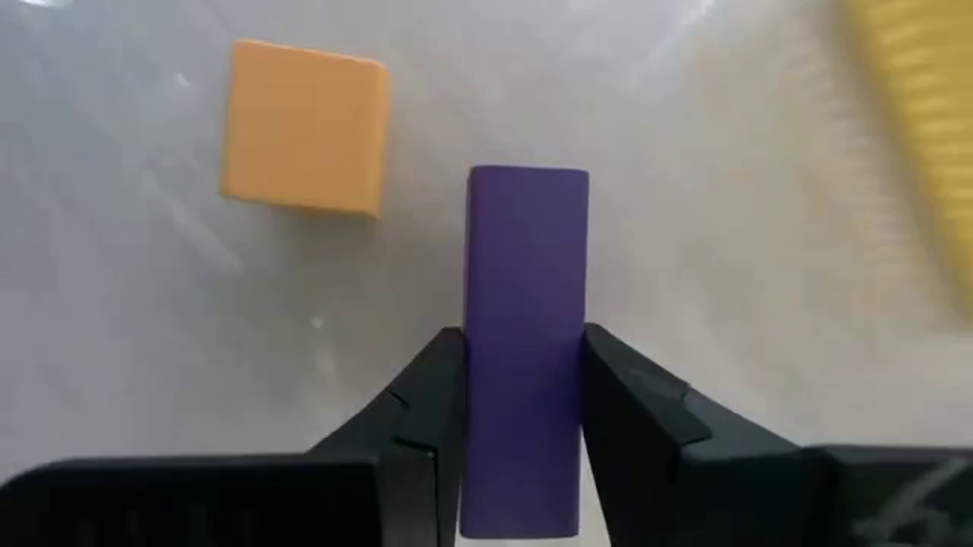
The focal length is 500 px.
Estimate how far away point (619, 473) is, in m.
0.079
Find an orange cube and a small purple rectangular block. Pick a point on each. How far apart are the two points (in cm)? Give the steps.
Orange cube: at (309, 96), depth ≈ 9.3 cm
Small purple rectangular block: at (528, 202), depth ≈ 9.8 cm
Difference across the image ≈ 4.6 cm
Depth difference = 9.8 − 9.3 = 0.5 cm
Straight-line distance = √(difference across the image² + depth difference²) = √(4.6² + 0.5²) = 4.6 cm
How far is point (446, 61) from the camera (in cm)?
13.1
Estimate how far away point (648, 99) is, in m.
0.139
